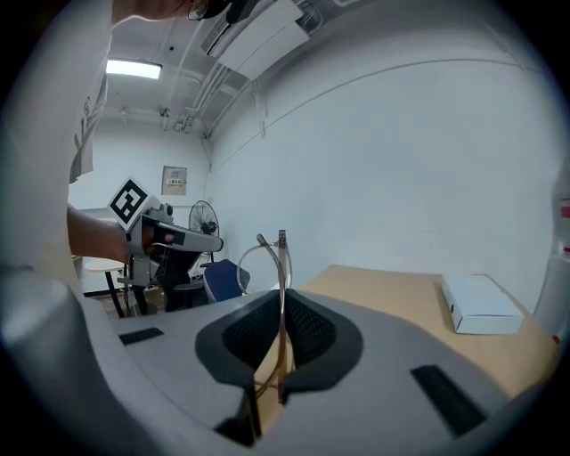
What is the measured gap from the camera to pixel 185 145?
2337 millimetres

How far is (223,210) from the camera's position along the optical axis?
2.187m

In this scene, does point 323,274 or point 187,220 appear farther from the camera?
point 187,220

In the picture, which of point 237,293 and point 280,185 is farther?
point 280,185

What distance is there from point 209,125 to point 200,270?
323.4 cm

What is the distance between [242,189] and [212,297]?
4.626 ft

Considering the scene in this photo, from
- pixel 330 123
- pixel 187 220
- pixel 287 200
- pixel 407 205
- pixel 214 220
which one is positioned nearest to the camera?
pixel 407 205

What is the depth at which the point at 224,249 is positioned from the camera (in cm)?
221.5

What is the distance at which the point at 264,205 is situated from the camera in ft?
4.648

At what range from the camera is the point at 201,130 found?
7.979 ft

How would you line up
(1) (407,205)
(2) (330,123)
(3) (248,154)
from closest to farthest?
(1) (407,205) < (2) (330,123) < (3) (248,154)

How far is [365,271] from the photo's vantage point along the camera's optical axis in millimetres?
723

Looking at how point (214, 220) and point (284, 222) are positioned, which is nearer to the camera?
point (284, 222)

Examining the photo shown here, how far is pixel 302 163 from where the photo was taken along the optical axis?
1.068 m

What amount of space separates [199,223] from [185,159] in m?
1.696

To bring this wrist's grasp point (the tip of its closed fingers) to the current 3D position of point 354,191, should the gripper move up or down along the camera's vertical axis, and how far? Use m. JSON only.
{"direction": "up", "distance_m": 0.266}

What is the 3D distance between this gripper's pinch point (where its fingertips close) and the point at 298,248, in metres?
1.049

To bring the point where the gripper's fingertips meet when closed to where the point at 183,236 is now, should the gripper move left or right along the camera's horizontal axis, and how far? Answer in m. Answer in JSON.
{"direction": "left", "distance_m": 0.148}

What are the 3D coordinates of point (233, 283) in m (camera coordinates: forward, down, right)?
(0.889, 0.425, -0.374)

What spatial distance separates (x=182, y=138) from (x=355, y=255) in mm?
3801

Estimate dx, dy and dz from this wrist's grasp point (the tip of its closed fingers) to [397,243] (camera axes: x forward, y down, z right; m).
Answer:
(0.528, 0.055, 0.648)

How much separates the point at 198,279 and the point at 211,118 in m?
3.423

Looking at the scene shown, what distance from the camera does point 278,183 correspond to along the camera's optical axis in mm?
1269

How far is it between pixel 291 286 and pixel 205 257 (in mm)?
2210

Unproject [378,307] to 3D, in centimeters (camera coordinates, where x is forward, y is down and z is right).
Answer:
(37.8, 29.7, 33.4)

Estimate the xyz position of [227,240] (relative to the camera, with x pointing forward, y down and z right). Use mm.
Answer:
(2114, 253, -961)

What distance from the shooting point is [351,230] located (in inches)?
32.63
